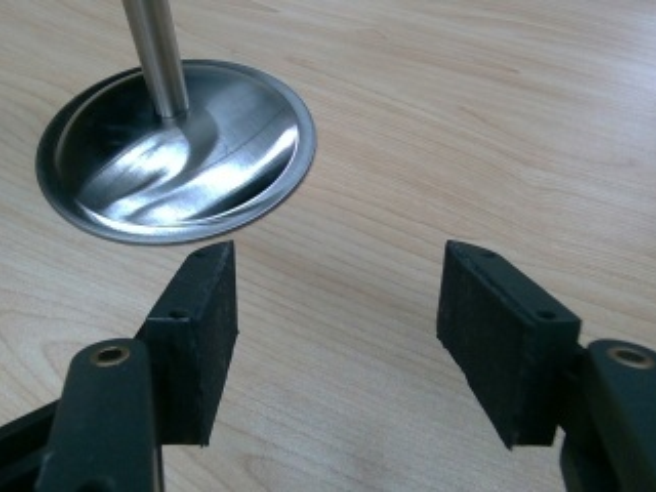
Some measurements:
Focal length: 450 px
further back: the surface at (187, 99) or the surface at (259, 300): The surface at (187, 99)
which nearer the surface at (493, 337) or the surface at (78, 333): The surface at (493, 337)
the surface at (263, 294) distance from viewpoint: 7 in
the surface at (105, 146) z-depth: 9 in
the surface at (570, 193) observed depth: 9 in
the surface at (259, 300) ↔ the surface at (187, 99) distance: 5 in
